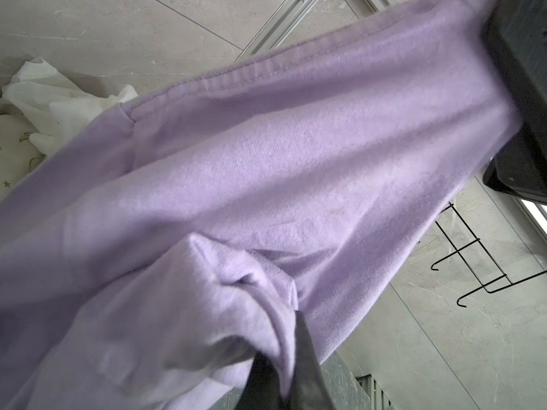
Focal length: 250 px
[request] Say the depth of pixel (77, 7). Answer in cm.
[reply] About 28.7 cm from the camera.
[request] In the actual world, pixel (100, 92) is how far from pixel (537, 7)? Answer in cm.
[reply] Close to 50.6 cm.
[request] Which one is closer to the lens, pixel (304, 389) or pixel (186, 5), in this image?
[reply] Pixel (304, 389) sits closer.
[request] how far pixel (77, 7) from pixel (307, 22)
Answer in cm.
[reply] About 38.6 cm apart.
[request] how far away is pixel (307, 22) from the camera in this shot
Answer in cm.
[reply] Roughly 49.1 cm from the viewpoint.
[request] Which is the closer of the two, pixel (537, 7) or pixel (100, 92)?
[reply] It looks like pixel (537, 7) is nearer.
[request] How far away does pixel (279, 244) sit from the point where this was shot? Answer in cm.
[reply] Estimated at 9.4 cm.
